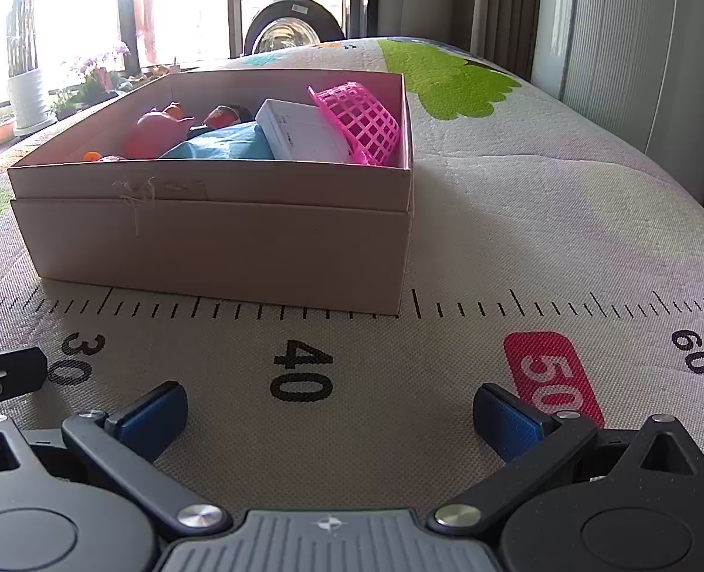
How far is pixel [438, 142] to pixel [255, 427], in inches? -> Close to 11.1 inches.
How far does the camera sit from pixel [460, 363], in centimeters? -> Close to 16.9 centimeters.
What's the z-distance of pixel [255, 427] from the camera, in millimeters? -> 144 millimeters from the camera.
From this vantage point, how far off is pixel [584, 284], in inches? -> Around 8.4 inches.
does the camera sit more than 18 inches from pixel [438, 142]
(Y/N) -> N
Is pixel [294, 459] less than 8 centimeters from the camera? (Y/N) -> N
